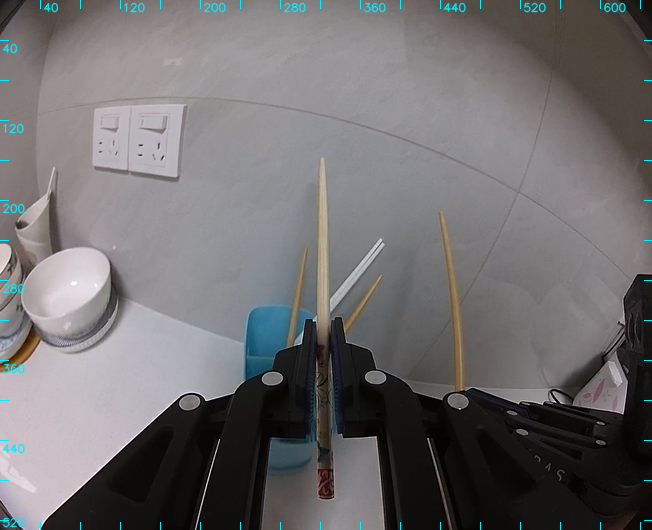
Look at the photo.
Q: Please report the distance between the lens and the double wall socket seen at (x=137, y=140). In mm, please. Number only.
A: 236
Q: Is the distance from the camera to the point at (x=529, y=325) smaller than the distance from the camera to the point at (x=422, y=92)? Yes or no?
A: No
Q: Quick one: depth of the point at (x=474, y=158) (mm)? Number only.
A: 231
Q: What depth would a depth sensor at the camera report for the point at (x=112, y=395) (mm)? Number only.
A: 243
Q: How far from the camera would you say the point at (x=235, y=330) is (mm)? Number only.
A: 390
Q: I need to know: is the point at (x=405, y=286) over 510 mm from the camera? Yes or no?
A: No
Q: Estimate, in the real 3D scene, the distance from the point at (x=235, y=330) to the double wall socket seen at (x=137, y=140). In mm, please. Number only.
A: 310
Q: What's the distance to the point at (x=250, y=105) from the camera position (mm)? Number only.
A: 222
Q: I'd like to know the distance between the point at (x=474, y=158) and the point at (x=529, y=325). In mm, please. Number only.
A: 316
